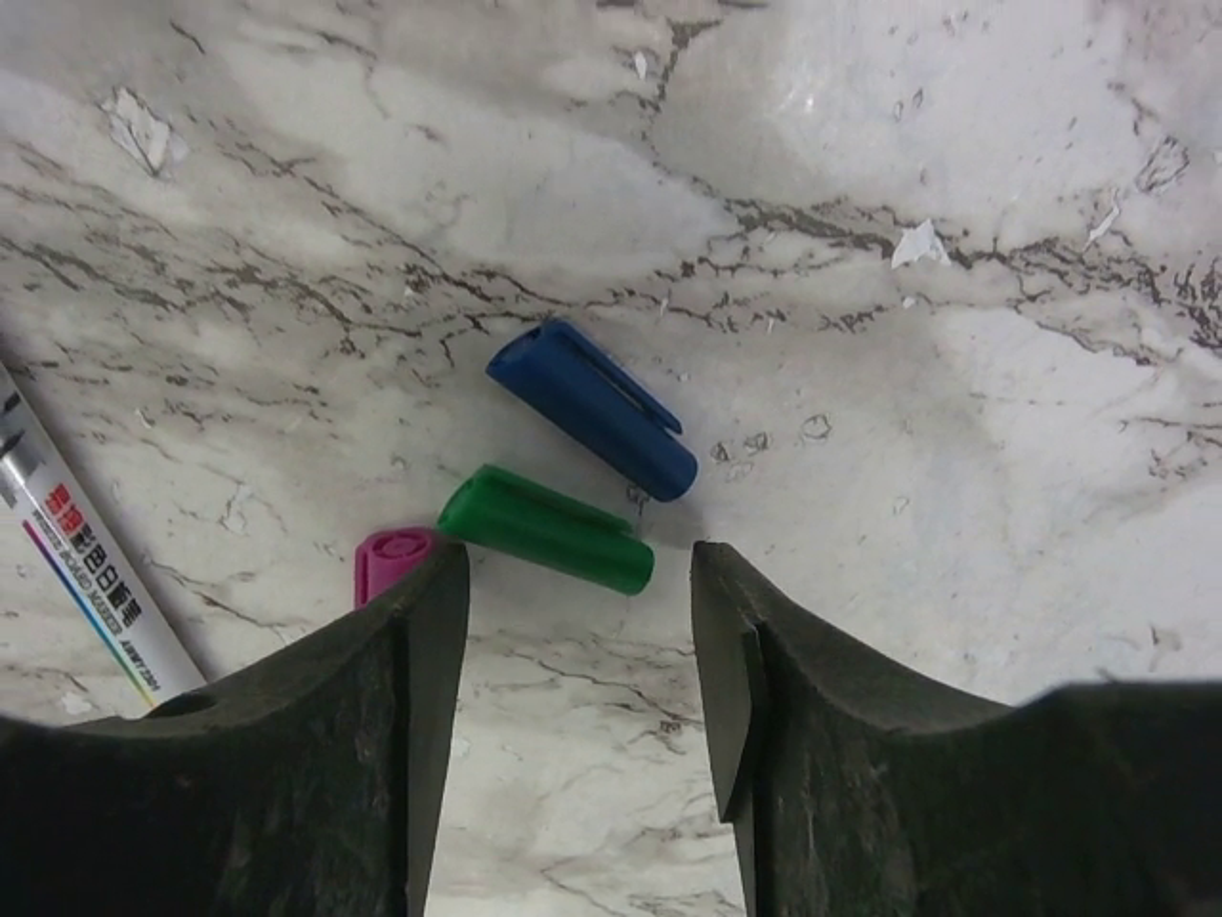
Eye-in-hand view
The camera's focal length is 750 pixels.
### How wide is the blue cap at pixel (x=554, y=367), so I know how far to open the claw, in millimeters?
14 millimeters

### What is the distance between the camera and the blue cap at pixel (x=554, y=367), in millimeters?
123 millimeters

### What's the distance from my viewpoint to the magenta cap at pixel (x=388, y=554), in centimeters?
14 centimeters

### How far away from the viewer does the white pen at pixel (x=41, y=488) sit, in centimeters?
12 centimeters

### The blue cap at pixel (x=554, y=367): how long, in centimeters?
4 centimeters

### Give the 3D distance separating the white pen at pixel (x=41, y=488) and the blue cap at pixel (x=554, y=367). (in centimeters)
9 centimeters

